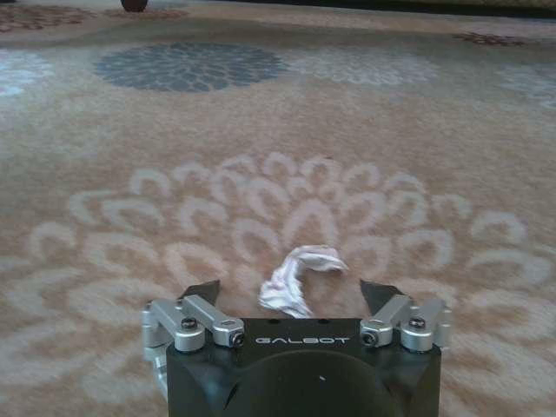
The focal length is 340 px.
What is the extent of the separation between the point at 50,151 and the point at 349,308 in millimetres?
354

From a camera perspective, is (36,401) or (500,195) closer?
(36,401)

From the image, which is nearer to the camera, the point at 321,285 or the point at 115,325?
the point at 115,325

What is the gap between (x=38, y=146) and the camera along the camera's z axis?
1.239ft

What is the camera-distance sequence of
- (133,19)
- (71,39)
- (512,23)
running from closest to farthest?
1. (71,39)
2. (133,19)
3. (512,23)

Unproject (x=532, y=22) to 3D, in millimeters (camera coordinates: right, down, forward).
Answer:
(1060, -777, 1397)

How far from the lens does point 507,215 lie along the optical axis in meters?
0.301

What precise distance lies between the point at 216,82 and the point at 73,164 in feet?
1.036

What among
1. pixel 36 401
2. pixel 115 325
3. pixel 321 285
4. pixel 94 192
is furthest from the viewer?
pixel 94 192

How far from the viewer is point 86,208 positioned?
289mm

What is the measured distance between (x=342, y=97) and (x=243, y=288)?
0.414 meters

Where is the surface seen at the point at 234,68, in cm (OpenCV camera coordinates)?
(-7.8, -27.9, 66.5)

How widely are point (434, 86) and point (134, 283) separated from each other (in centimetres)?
60.3

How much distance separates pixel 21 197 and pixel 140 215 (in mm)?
114

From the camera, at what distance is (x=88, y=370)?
178 mm

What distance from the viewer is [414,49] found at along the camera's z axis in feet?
2.835

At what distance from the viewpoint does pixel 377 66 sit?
71.1 cm

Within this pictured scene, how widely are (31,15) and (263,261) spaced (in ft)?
4.397

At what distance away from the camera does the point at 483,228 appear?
285 mm

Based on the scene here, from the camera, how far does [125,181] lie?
0.327 metres

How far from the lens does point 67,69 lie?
0.622 meters

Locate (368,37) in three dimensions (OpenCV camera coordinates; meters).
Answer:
(0.270, -0.496, 0.971)

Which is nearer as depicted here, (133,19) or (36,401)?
(36,401)
